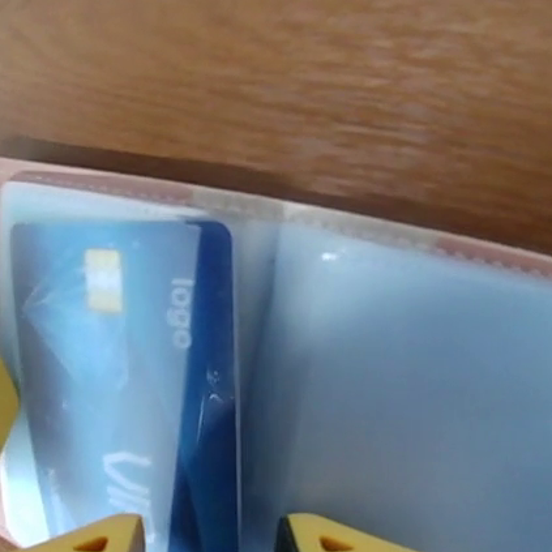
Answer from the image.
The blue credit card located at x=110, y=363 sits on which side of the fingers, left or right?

left

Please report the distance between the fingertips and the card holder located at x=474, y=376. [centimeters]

4.7 cm

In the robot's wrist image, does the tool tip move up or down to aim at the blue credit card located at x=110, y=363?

up

